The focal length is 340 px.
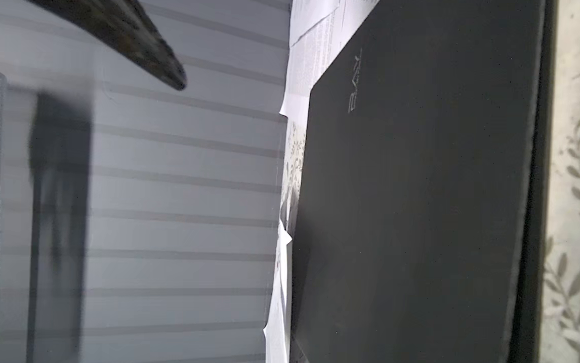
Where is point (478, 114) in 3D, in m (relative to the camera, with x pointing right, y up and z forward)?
(0.068, 0.023, 0.114)

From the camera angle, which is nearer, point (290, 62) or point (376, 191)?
point (376, 191)

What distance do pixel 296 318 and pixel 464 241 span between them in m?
0.255

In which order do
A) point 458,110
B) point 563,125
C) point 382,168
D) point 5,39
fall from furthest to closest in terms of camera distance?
point 5,39, point 382,168, point 458,110, point 563,125

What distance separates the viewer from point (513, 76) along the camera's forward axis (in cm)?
10.1

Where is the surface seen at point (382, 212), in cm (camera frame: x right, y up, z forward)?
(5.1, -1.6, 18.0)

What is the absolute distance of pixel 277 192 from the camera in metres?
0.611

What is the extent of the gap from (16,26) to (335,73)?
0.471 m

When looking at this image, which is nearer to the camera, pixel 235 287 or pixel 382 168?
pixel 382 168

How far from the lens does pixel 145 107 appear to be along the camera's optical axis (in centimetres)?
57.3

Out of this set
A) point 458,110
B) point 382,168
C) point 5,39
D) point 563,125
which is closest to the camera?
point 563,125

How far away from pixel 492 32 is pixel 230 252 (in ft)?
1.778

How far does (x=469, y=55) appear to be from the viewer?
0.405 ft

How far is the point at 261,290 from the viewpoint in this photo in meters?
0.613

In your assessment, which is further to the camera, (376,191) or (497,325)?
(376,191)

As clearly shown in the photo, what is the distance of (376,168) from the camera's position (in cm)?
19.5

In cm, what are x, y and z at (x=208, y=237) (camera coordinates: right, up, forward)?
(-12.6, -8.8, 59.4)

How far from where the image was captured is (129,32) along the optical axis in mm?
111

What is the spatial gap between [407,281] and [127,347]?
1.858 feet

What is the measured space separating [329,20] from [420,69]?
0.221m

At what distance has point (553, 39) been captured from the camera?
0.091 m

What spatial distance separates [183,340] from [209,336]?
0.038m

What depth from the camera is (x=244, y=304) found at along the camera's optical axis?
0.609 m
